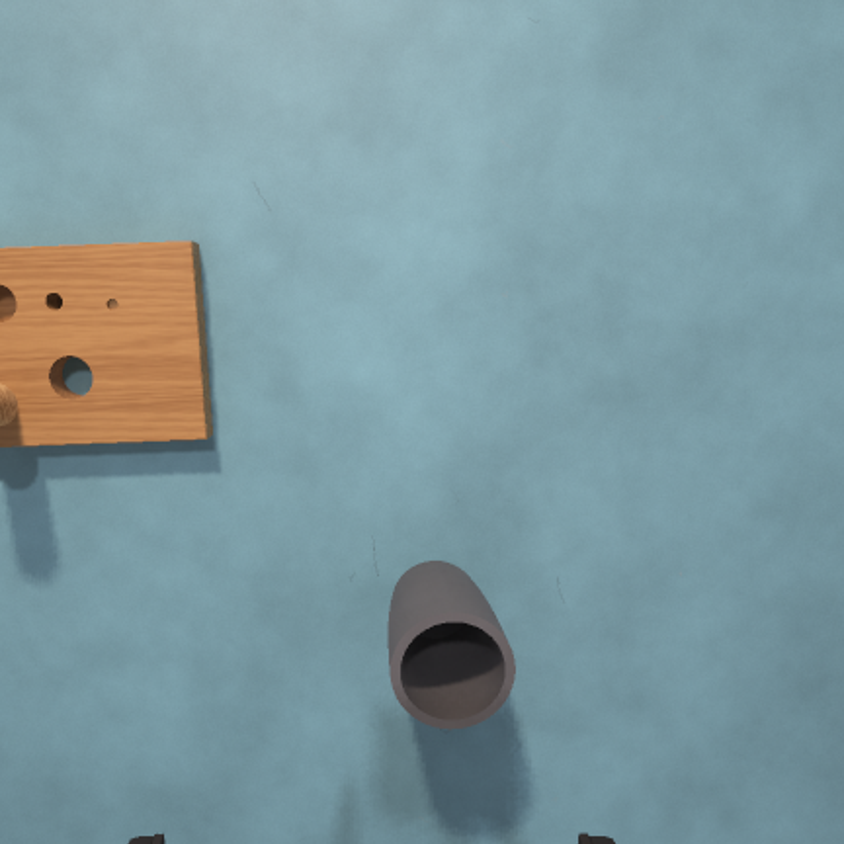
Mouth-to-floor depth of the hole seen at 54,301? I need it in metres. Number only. 0.014
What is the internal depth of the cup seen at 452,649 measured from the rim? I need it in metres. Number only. 0.075
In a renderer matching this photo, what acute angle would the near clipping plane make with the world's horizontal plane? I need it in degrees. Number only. 9
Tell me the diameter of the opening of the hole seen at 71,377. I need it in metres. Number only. 0.019
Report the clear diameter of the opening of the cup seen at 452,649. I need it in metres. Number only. 0.042
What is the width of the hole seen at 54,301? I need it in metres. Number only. 0.008
